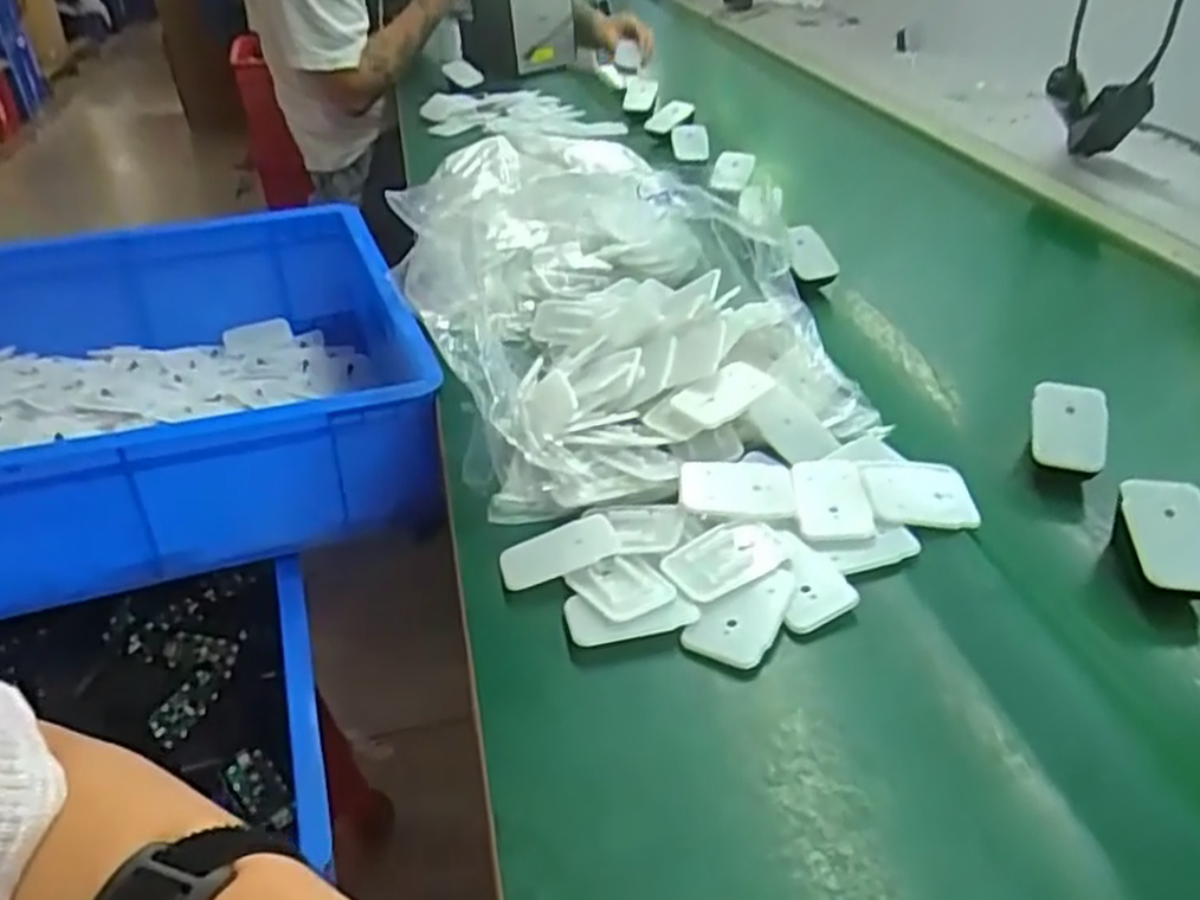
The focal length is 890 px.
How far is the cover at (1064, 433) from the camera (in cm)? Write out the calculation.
Opposite edges: (1069, 384), (1070, 471)
Real size ≈ 5.6 cm
Size in pixels = √((1070 − 1069)² + (471 − 384)²) = 87 px
Distance from the camera = focal length × real size / size in pixels = 890 × 5.6 / 87 = 57.3 cm
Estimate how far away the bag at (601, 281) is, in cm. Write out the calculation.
Opposite edges: (493, 134), (637, 500)
Real size ≈ 29.4 cm
Size in pixels = √((637 − 493)² + (500 − 134)²) = 393 px
Distance from the camera = focal length × real size / size in pixels = 890 × 29.4 / 393 = 66.6 cm
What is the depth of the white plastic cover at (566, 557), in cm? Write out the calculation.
Opposite edges: (501, 576), (614, 529)
Real size ≈ 7.3 cm
Size in pixels = √((614 − 501)² + (576 − 529)²) = 122 px
Distance from the camera = focal length × real size / size in pixels = 890 × 7.3 / 122 = 53.3 cm
